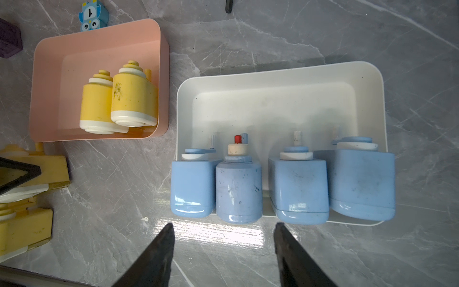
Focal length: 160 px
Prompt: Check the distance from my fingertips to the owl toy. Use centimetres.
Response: 44 cm

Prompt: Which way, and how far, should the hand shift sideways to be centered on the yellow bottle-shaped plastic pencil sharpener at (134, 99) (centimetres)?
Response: 12 cm to the left

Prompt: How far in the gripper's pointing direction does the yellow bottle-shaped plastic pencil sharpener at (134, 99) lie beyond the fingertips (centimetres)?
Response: 15 cm

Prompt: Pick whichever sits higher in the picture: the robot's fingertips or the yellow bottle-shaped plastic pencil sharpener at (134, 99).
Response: the yellow bottle-shaped plastic pencil sharpener at (134, 99)

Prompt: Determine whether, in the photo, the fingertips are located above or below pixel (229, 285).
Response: above

